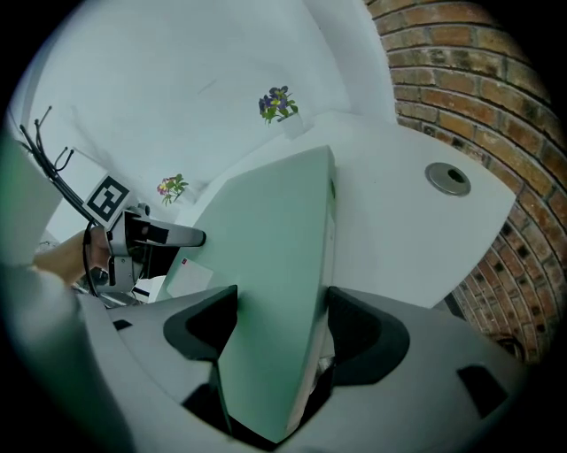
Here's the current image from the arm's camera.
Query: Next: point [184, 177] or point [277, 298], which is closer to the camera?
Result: Point [277, 298].
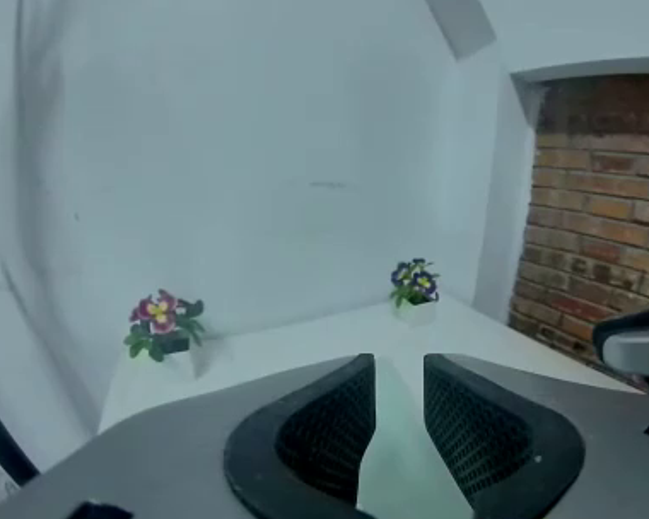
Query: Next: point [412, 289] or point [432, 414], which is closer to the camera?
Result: Point [432, 414].
